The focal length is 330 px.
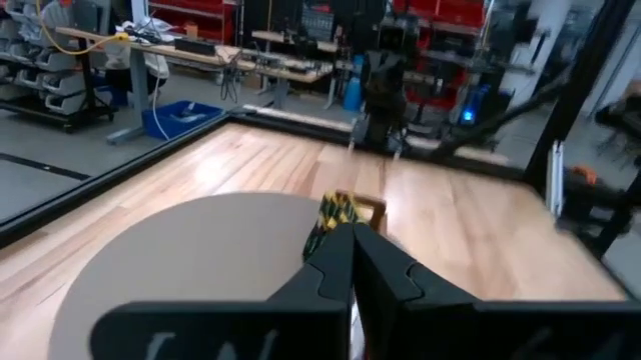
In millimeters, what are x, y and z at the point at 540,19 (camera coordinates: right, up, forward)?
(2282, 1720, 3370)

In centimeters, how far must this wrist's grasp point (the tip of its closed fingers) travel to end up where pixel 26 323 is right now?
31.5

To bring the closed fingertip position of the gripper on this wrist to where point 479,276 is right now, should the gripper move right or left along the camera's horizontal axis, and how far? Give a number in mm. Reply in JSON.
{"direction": "right", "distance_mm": 190}

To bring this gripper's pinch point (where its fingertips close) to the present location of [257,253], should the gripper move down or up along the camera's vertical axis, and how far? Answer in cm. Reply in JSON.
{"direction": "down", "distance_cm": 6.6}

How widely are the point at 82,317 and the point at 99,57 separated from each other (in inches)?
121.23

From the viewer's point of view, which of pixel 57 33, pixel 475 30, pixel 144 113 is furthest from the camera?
pixel 475 30

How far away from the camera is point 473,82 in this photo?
3.49 m

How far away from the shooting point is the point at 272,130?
2.588 feet

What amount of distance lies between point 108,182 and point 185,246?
0.18 metres

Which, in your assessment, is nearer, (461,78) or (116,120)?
(116,120)

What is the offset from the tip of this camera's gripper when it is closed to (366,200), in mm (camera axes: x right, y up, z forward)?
(44, -3, 301)

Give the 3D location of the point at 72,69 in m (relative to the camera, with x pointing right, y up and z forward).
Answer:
(-1.916, 0.868, 2.452)

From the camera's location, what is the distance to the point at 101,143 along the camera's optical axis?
2.45 m

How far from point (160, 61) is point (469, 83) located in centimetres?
300.3

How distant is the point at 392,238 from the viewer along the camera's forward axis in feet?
1.51

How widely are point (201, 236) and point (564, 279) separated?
0.48m

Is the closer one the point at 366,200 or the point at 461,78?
the point at 366,200

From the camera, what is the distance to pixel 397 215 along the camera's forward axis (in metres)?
0.52

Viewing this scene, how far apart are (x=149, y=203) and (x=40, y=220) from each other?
0.12 m

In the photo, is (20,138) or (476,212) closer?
(476,212)

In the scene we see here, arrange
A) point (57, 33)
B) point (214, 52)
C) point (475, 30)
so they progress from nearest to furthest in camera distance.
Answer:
1. point (214, 52)
2. point (57, 33)
3. point (475, 30)

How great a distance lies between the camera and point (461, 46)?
3.50 m

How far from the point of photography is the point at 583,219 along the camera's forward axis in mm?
706

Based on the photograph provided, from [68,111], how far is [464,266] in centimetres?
306.8

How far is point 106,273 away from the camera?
0.32 metres

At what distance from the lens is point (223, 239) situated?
1.316 ft

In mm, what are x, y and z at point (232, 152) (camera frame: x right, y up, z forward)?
(-179, 60, 642)
